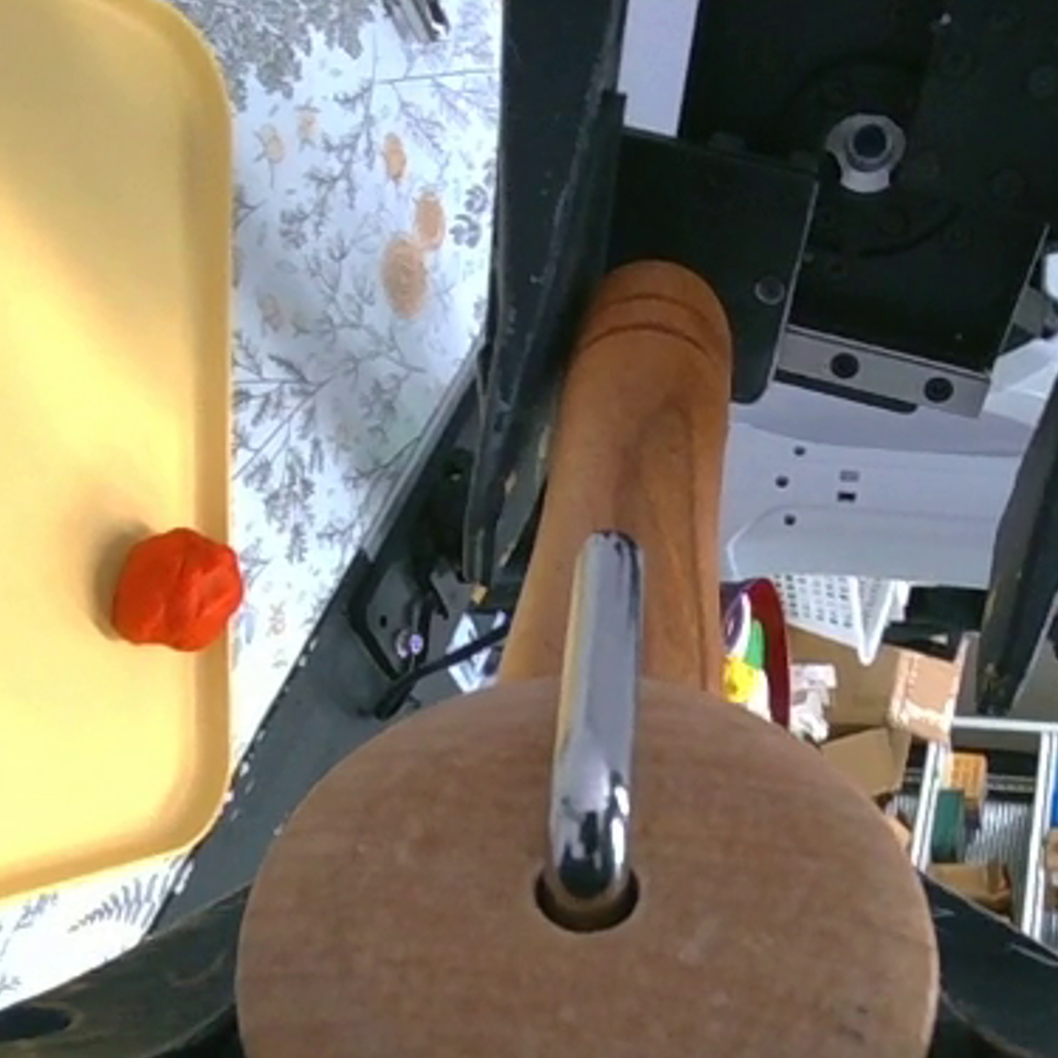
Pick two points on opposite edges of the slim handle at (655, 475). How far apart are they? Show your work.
Physical span ≈ 2.4 cm
Endpoints: (548, 469), (719, 479)
Span in pixels = √((719 − 548)² + (479 − 469)²) = 171 px
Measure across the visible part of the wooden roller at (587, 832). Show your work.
Physical span ≈ 4.0 cm
Endpoints: (240, 951), (817, 754)
Span in pixels = √((817 − 240)² + (951 − 754)²) = 610 px
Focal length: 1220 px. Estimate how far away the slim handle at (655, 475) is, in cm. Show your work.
Depth = focal length × physical span / span in pixels = 1220 × 2.4 / 171 = 17.1 cm
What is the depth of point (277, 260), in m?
0.510
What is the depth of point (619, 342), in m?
0.189
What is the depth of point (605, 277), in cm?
21.5
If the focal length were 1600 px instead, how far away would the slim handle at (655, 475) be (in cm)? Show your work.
Depth = focal length × physical span / span in pixels = 1600 × 2.4 / 171 = 22.5 cm
